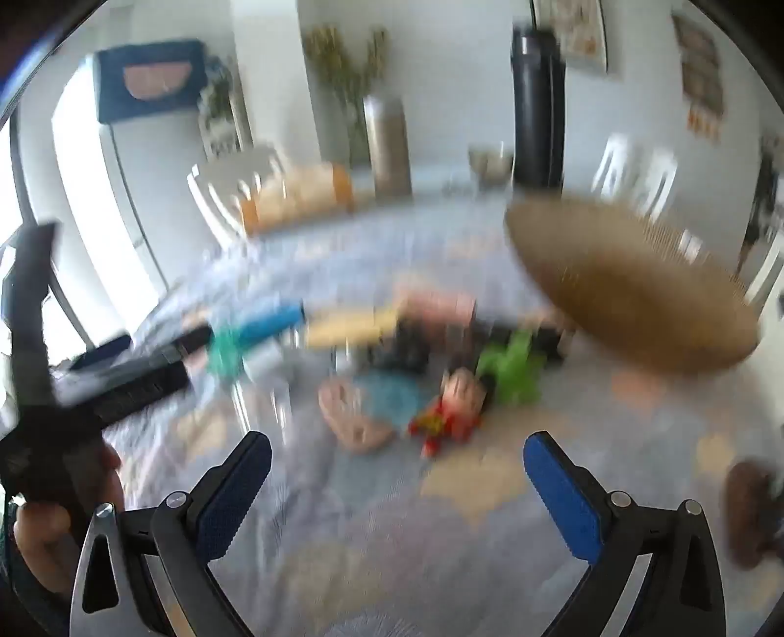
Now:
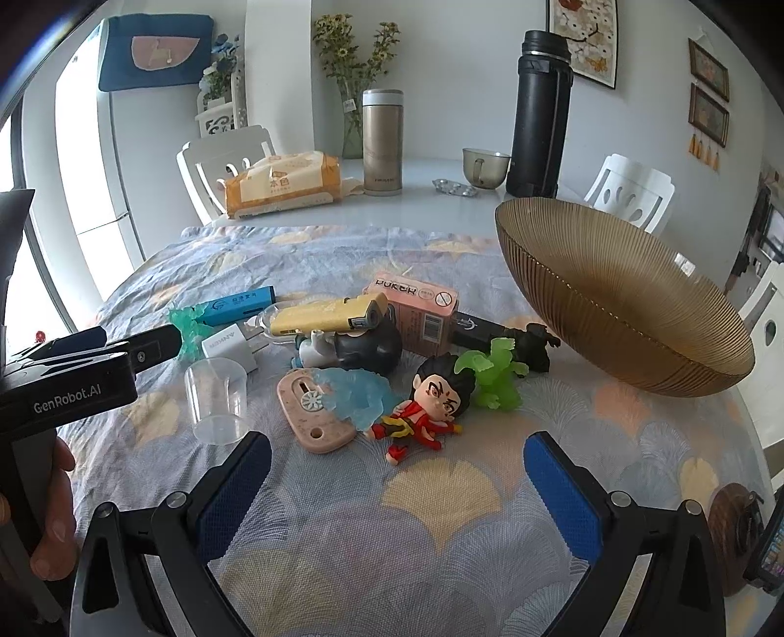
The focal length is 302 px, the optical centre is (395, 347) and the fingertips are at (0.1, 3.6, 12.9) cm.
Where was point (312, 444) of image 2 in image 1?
[355, 444]
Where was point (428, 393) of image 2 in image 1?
[455, 391]
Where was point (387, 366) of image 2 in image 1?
[418, 368]
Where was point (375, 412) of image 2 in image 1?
[409, 411]
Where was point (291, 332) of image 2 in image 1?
[326, 342]
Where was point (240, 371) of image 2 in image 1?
[282, 383]
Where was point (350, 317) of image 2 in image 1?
[379, 325]
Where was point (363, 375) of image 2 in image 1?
[396, 378]
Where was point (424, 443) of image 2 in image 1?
[455, 436]
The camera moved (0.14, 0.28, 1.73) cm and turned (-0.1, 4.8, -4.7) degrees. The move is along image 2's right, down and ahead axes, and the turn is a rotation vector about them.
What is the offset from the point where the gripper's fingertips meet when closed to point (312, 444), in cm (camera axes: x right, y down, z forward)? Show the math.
Match in image 1: (355, 444)
Lens distortion: small
Without the rotation = (355, 444) rotated by (0.1, -4.8, 4.7) degrees = (321, 440)
Shift in x = 321 - 312 = 9 px, too small to triangulate
Estimated depth: about 14.1 cm
Right of the camera: about -4.1 cm
Down from the camera: about 4.8 cm
Offset = (right, down, depth) - fingertips = (-4.1, 4.8, 14.1) - (0.1, 3.6, 12.9) = (-4.2, 1.2, 1.2) cm
If I closed now, would that point be between the fingertips? maybe
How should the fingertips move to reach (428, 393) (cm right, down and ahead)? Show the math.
Match in image 1: (455, 391)
Lens distortion: small
Without the rotation = (455, 391) rotated by (0.1, -4.8, 4.7) degrees = (425, 394)
Shift in x = 425 - 428 = -3 px, too small to triangulate
Estimated depth: about 14.4 cm
Right of the camera = (x - centre x) * depth / focal length = (428 - 395) * 14.4 / 302 = 1.6 cm
Down from the camera = (y - centre y) * depth / focal length = (393 - 347) * 14.4 / 302 = 2.2 cm
Offset = (right, down, depth) - fingertips = (1.6, 2.2, 14.4) - (0.1, 3.6, 12.9) = (1.5, -1.4, 1.5) cm
If I closed now, would that point be between the fingertips? no
